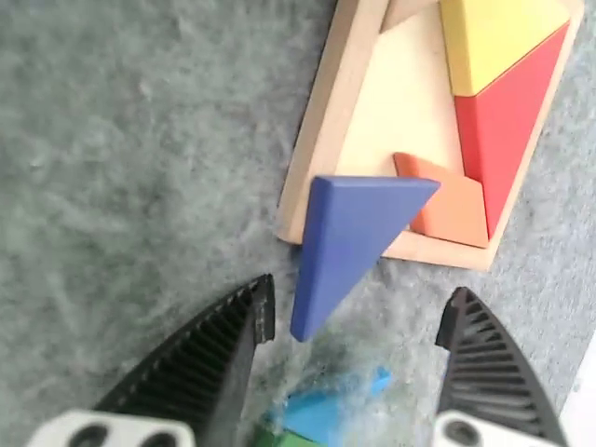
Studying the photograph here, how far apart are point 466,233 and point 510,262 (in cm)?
7.8

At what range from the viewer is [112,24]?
0.270ft

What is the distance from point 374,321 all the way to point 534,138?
10.7 cm

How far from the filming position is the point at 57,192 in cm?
8.5

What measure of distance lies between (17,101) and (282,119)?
0.059 m

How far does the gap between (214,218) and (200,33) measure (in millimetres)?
44

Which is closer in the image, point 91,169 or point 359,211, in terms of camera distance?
point 91,169

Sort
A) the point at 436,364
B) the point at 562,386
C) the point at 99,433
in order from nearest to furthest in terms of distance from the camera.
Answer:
the point at 99,433 → the point at 436,364 → the point at 562,386

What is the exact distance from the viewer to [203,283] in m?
0.113

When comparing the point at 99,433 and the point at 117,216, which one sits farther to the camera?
the point at 117,216

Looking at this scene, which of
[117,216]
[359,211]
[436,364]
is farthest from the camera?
[436,364]

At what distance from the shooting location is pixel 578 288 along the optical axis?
12.66 inches

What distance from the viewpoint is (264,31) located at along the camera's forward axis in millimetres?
102

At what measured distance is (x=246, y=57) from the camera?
0.101 m

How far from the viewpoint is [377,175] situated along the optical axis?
140 millimetres

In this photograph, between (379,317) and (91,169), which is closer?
(91,169)

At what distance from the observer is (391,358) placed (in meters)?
0.179

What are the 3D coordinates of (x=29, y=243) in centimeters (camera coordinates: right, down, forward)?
(-5.6, 0.4, 8.4)

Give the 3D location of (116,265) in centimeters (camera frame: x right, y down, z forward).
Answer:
(-4.4, 1.0, 9.7)

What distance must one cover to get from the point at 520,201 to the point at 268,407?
0.528 ft

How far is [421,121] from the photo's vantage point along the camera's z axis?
146 mm

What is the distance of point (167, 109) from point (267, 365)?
85 millimetres

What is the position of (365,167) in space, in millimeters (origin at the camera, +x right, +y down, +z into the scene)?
(19, -18, 135)
